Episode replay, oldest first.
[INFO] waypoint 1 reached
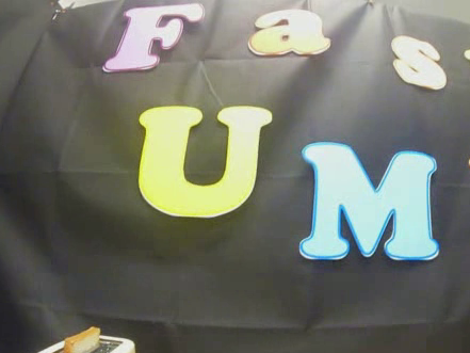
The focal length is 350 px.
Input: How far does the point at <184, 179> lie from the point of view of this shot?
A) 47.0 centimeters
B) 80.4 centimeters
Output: B
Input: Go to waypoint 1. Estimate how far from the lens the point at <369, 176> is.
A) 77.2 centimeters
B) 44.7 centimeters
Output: A
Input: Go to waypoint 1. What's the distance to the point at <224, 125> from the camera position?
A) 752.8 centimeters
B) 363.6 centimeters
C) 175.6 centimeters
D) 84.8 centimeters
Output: D
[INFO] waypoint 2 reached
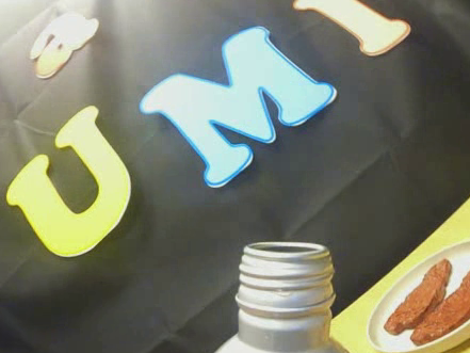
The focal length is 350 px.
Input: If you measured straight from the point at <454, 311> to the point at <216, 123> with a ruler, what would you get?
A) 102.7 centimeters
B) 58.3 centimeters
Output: B
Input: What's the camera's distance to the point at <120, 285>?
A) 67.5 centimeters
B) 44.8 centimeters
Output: A
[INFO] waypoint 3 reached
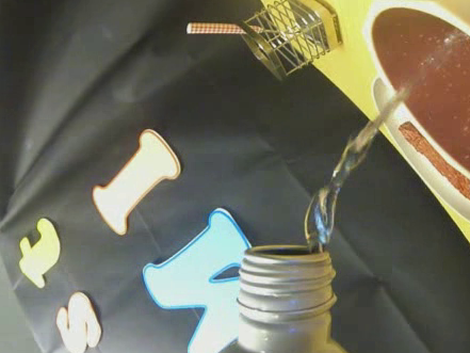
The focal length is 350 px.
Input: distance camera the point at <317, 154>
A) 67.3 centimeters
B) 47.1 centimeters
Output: A
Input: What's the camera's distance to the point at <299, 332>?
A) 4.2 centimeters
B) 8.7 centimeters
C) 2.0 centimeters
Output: B
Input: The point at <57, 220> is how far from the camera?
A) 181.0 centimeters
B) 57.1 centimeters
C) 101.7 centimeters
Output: C
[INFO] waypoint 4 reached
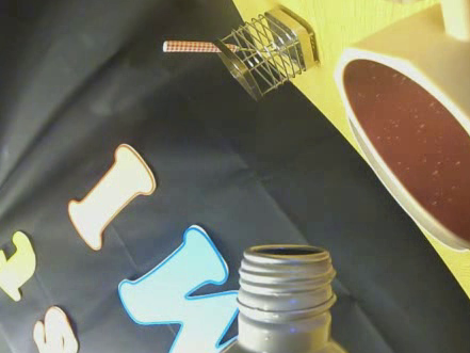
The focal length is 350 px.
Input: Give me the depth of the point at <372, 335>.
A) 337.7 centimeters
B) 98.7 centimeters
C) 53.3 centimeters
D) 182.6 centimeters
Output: C
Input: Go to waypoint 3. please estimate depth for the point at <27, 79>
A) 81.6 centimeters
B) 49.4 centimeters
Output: A
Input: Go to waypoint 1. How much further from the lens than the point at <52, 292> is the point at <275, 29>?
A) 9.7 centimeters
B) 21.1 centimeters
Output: B
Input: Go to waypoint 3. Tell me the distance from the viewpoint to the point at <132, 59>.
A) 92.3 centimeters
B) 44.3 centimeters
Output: A
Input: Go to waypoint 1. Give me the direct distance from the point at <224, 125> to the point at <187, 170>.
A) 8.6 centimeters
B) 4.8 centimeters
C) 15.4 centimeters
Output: C
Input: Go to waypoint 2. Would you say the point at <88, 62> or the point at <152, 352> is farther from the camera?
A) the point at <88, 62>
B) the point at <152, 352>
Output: A
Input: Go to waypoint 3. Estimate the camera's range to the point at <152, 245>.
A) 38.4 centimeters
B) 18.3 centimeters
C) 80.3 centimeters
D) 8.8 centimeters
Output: C
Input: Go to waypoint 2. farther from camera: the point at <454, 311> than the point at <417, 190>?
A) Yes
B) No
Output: B
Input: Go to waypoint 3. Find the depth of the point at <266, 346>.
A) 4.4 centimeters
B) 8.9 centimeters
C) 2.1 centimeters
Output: B
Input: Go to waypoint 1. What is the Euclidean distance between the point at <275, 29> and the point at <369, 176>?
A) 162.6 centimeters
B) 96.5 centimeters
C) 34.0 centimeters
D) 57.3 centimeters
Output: D
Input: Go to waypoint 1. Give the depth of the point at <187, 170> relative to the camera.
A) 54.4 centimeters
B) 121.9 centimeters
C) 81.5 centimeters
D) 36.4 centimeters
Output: C
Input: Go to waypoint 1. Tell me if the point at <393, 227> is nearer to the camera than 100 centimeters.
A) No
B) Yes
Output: B
